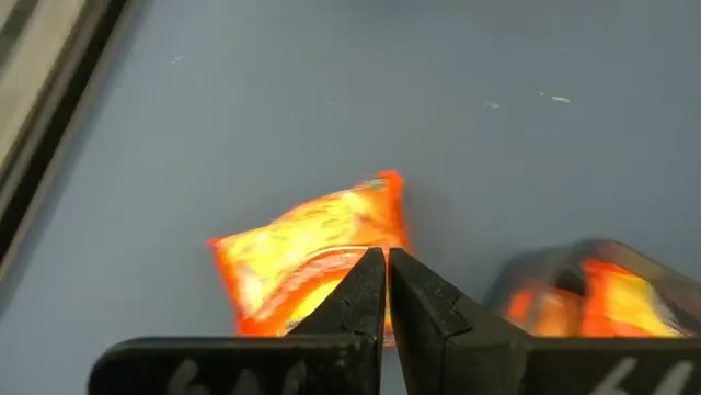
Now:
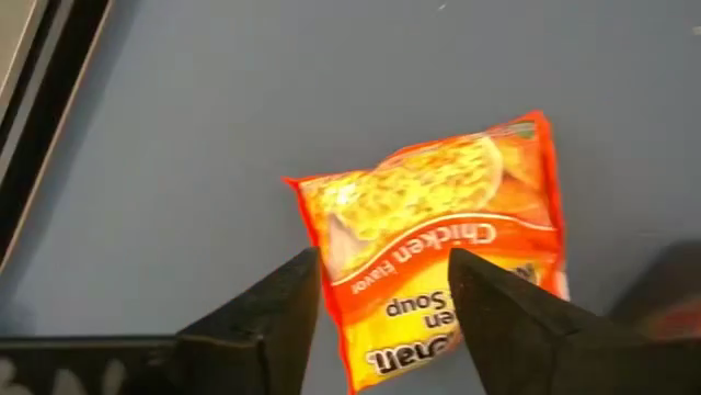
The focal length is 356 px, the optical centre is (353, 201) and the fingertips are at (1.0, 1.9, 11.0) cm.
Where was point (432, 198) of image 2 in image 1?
[310, 239]
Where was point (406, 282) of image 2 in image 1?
[297, 306]
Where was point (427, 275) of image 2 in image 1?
[310, 299]
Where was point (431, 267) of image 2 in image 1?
[313, 291]
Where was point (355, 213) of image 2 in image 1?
[257, 258]
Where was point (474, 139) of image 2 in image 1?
[341, 194]
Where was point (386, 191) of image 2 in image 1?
[278, 239]
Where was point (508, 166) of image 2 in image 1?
[366, 211]
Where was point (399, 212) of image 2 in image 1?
[289, 253]
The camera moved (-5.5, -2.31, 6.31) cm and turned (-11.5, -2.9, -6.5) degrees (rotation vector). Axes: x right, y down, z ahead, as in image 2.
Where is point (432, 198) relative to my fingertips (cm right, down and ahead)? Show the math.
Match in image 1: (310, 239)
Lens distortion: small
With the camera's turn undone = (310, 239) rotated by (11.5, 2.9, 6.5) degrees = (328, 163)
Parallax in x = 328 - 432 = -104 px
Pixels from centre = 328 - 353 = -25 px
Depth = (focal length * move right - pixels from centre * move ahead) / parallax = (356 * (-5.5) - (-25) * 6.31) / (-104) = (-1958 - (-157.75)) / (-104) = -1800.25 / (-104) = 17.3 cm
Right of the camera = (x - centre x) * depth / focal length = (432 - 353) * 17.3 / 356 = 3.8 cm
Down from the camera = (y - centre y) * depth / focal length = (198 - 201) * 17.3 / 356 = -0.1 cm
From the fingertips = (right, down, depth) - fingertips = (3.8, -0.1, 17.3) - (1.0, 1.9, 11.0) = (2.8, -2.0, 6.3) cm
Between the fingers? no
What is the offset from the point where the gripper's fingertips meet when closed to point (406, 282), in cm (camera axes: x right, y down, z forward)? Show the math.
Match in image 1: (297, 306)
Lens distortion: small
With the camera's turn undone = (297, 306) rotated by (11.5, 2.9, 6.5) degrees = (310, 226)
Parallax in x = 310 - 406 = -96 px
Pixels from centre = 310 - 353 = -43 px
Depth = (focal length * move right - pixels from centre * move ahead) / parallax = (356 * (-5.5) - (-43) * 6.31) / (-96) = (-1958 - (-271.33)) / (-96) = -1686.67 / (-96) = 17.6 cm
Right of the camera = (x - centre x) * depth / focal length = (406 - 353) * 17.6 / 356 = 2.6 cm
Down from the camera = (y - centre y) * depth / focal length = (282 - 201) * 17.6 / 356 = 4.0 cm
From the fingertips = (right, down, depth) - fingertips = (2.6, 4.0, 17.6) - (1.0, 1.9, 11.0) = (1.6, 2.1, 6.6) cm
Between the fingers? no
